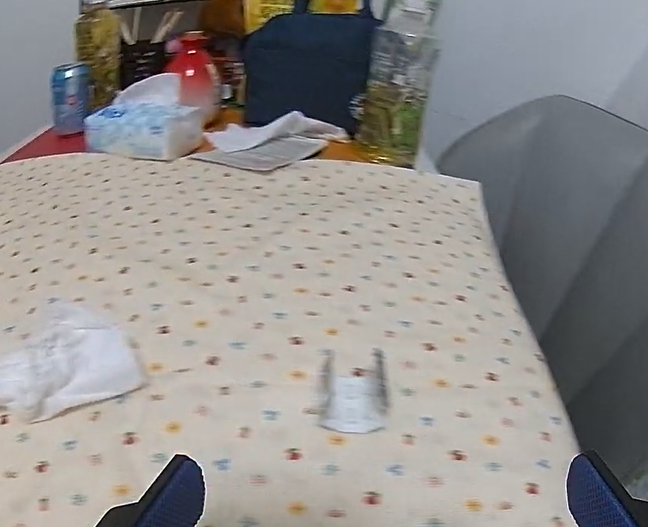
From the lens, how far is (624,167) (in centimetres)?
50.3

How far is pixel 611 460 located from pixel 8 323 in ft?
1.957

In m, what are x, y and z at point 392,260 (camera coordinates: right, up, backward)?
(0.059, 0.003, -0.395)

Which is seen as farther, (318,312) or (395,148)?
(395,148)

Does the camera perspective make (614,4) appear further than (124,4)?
Yes

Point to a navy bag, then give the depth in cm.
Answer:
(309,68), 61.9 cm

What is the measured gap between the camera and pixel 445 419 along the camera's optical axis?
25.0 centimetres

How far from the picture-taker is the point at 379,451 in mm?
229

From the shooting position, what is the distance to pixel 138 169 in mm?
514

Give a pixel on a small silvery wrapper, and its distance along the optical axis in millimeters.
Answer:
(354, 392), 263 millimeters

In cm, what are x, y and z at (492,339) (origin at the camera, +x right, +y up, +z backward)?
(12.3, -5.4, -31.8)

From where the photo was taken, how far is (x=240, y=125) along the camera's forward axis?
68.4 centimetres

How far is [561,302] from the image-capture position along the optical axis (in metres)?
0.556

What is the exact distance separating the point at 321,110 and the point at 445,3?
0.472m

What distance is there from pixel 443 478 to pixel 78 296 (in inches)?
11.16

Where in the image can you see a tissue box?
(145, 123)

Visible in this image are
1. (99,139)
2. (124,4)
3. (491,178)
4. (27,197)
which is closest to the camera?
(27,197)

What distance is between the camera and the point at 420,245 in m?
0.425

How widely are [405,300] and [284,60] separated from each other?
43.8 centimetres

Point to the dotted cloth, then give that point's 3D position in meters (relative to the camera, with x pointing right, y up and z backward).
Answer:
(234, 239), at (-0.078, 0.022, -0.396)

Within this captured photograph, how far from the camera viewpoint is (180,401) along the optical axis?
0.800 feet

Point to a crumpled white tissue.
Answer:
(56, 367)
